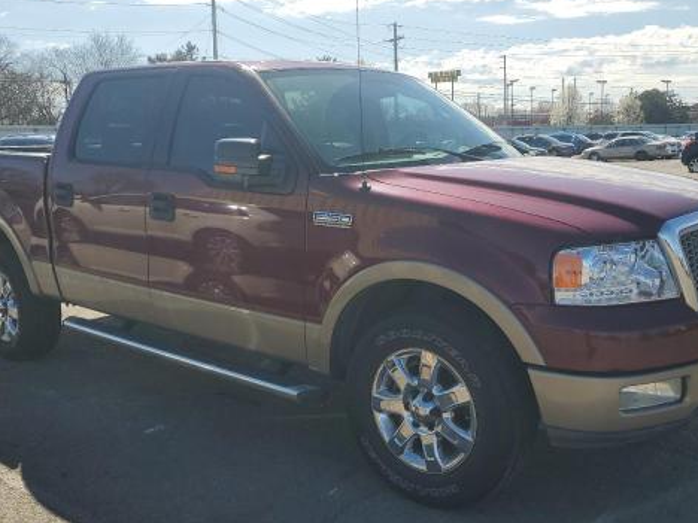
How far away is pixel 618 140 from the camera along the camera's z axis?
44382 millimetres

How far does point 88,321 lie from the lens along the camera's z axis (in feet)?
18.0

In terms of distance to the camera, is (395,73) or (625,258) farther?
(395,73)

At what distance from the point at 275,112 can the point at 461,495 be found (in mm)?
2096

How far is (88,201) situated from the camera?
5061 millimetres

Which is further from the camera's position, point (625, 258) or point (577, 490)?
point (577, 490)

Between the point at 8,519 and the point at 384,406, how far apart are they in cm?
177

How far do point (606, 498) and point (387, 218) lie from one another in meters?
1.64

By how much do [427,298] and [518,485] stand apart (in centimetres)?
102

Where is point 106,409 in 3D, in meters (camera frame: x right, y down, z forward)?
(-1.51, 0.92, 5.06)

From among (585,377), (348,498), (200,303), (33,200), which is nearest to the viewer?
(585,377)

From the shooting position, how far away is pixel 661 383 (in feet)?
10.4

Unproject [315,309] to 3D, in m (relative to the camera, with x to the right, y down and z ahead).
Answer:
(-0.16, 0.23, 3.92)

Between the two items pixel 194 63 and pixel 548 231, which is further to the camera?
pixel 194 63

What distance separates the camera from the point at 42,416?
16.3ft

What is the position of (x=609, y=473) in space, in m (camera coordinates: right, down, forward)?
(1.28, 1.04, 3.96)

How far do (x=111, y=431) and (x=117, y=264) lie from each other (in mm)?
997

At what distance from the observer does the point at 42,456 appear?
14.3 ft

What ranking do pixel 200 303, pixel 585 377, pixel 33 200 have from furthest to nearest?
1. pixel 33 200
2. pixel 200 303
3. pixel 585 377

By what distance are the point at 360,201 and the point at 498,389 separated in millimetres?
1054

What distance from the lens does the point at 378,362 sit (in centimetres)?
368

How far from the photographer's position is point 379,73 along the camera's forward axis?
16.4 feet

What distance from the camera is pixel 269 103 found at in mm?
4235
